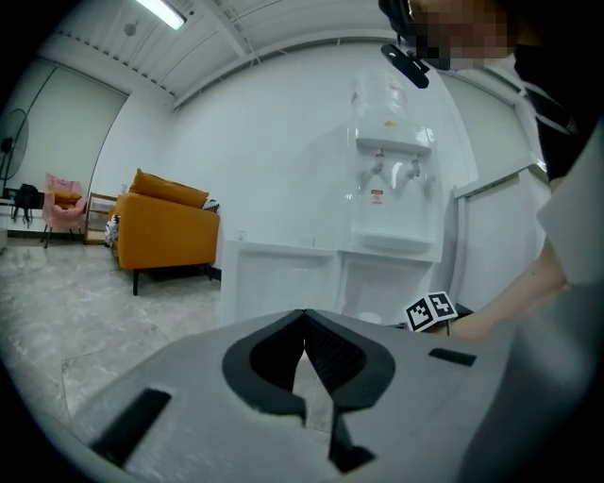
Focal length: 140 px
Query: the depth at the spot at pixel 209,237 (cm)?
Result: The spot at pixel 209,237 sits about 97.0 cm away.
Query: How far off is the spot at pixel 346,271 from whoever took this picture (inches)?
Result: It's 16.0 in away.
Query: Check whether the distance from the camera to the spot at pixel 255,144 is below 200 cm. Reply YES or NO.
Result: YES.
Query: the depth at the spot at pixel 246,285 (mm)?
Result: Roughly 295 mm.
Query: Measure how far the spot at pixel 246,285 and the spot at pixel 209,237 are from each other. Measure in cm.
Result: Looks like 90.1 cm.
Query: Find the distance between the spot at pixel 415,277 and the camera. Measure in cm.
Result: It's 35.3 cm away.
